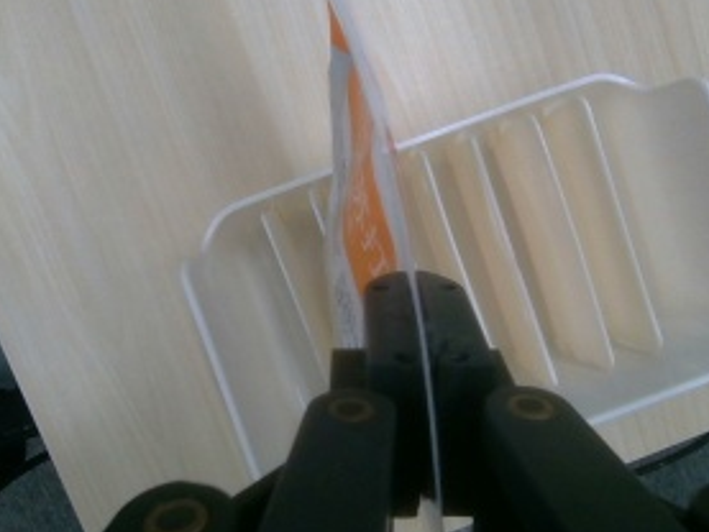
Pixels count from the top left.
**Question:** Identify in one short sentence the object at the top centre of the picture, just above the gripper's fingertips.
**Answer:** It is a thin packet with orange and whitish markings, seen edge-on.

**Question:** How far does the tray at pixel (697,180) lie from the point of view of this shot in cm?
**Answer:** About 24.4 centimetres.

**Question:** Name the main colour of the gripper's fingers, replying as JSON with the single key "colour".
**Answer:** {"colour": "black"}

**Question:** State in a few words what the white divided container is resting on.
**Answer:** A pale wooden tabletop

